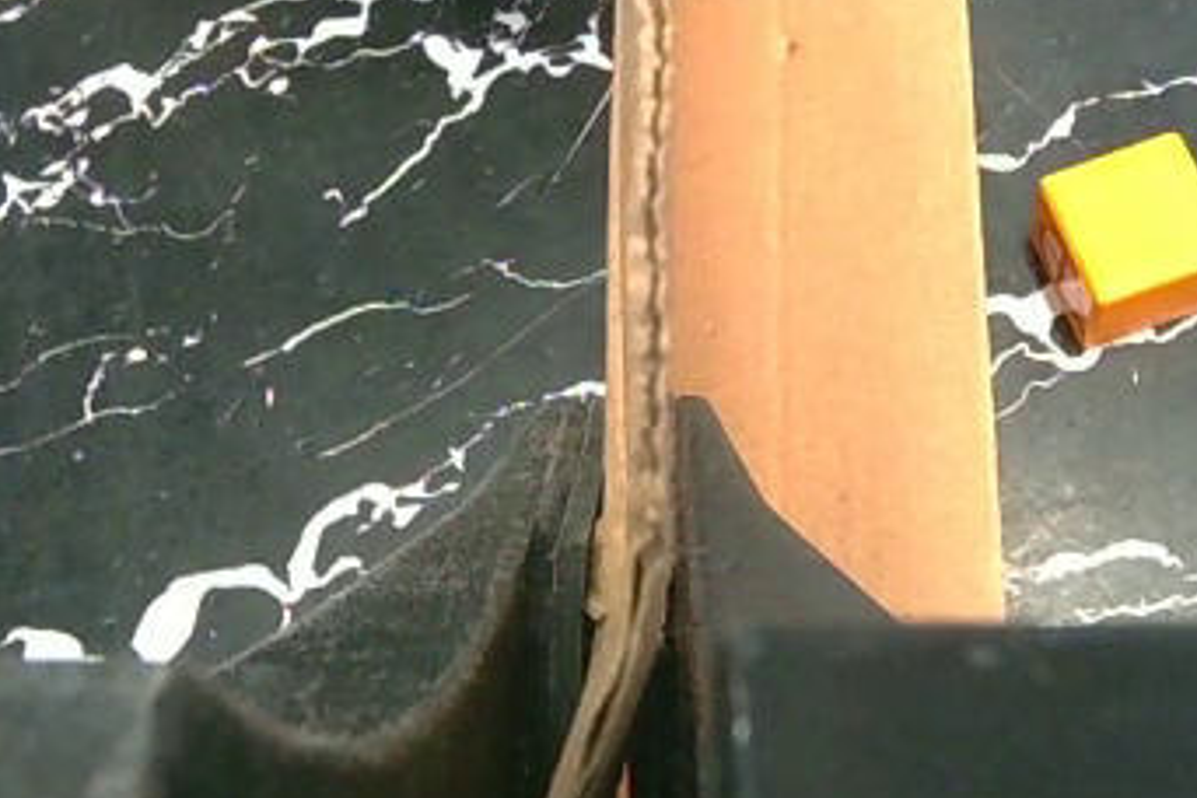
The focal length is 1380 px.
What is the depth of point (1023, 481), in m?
0.27
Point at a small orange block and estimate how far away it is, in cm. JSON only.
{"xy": [1132, 232], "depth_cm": 25.9}
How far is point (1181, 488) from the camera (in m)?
0.27
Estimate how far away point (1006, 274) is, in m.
0.29
